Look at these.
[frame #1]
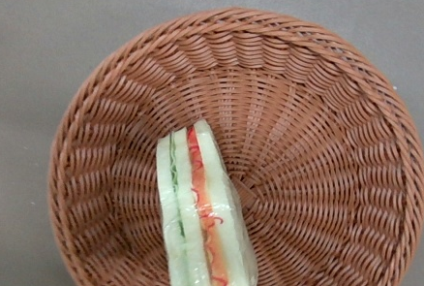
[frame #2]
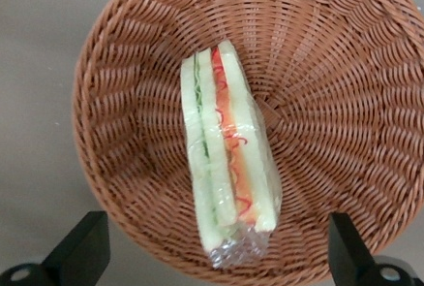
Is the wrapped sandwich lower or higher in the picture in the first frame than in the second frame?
Lower.
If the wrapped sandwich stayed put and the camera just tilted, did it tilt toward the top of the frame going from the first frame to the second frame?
No.
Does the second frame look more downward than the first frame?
Yes.
